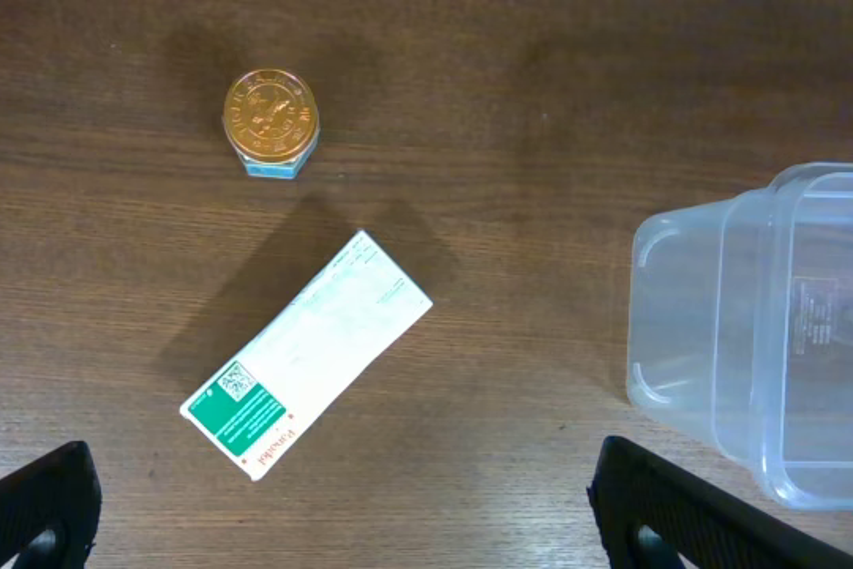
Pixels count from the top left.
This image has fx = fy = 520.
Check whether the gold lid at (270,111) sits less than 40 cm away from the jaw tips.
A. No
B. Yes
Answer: B. Yes
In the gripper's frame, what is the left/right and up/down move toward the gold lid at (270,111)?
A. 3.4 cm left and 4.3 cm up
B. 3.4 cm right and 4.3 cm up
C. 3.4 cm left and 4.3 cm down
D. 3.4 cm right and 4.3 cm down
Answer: A. 3.4 cm left and 4.3 cm up
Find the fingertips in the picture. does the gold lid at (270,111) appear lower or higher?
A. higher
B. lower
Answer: A. higher
